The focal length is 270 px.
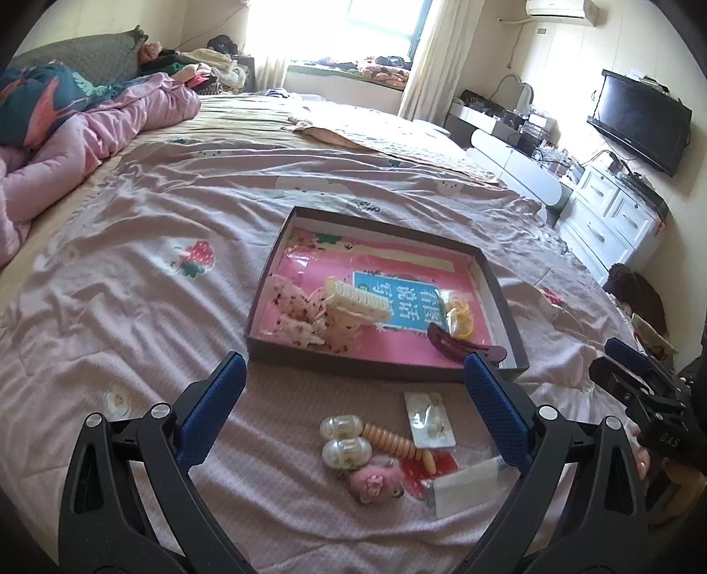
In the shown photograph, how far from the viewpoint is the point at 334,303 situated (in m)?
0.256

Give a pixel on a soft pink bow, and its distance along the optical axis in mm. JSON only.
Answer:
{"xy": [376, 481], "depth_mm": 154}

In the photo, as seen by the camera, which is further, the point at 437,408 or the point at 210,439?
the point at 437,408

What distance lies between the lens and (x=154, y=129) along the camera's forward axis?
2.204 ft

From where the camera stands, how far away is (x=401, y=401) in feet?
0.776

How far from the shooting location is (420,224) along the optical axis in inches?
19.11

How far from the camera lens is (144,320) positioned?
22.1 centimetres

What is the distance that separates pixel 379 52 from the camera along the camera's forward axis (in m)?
2.145

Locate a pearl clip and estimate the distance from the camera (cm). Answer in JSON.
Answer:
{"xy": [345, 439], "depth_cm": 17.9}

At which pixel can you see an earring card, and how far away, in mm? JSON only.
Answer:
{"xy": [429, 420], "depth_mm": 211}

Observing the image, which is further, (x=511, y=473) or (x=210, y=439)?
(x=511, y=473)

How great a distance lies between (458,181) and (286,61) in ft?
7.741

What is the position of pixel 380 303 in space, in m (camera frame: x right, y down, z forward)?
(0.029, 0.022, 0.281)

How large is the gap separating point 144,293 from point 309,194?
0.330 metres

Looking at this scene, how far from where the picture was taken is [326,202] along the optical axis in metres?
0.465

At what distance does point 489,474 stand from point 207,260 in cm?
38.3

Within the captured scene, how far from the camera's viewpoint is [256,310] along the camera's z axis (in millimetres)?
239

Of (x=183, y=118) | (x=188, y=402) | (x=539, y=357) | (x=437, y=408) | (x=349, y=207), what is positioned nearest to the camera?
(x=188, y=402)

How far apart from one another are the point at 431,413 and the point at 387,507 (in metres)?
0.095

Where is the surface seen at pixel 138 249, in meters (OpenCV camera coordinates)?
(-0.290, -0.044, 0.282)
